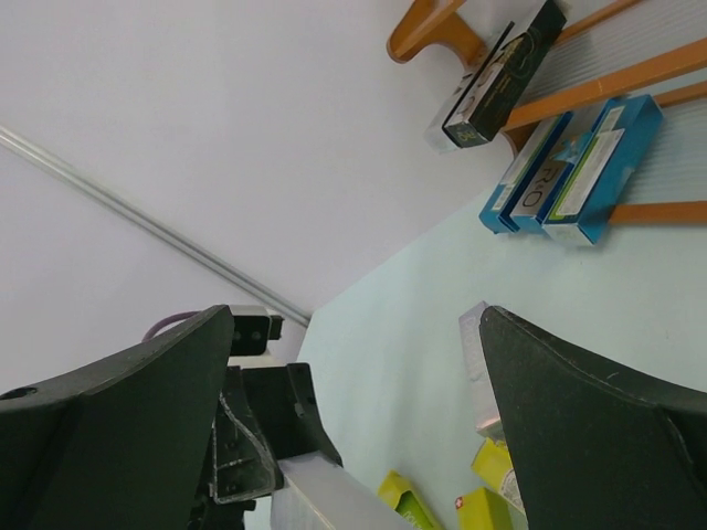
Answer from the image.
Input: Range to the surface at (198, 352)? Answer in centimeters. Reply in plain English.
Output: It's 11.9 centimetres away.
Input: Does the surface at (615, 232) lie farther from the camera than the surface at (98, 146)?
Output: No
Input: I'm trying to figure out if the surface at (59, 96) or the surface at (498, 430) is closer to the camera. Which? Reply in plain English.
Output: The surface at (498, 430).
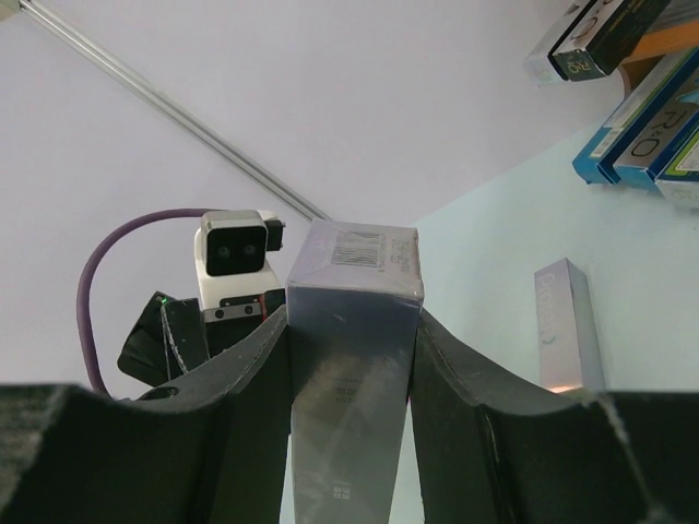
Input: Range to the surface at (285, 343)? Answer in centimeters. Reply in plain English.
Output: It's 11.4 centimetres away.
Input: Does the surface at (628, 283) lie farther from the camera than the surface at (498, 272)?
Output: No
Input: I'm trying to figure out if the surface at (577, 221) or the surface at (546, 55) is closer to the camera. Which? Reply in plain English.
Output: The surface at (546, 55).
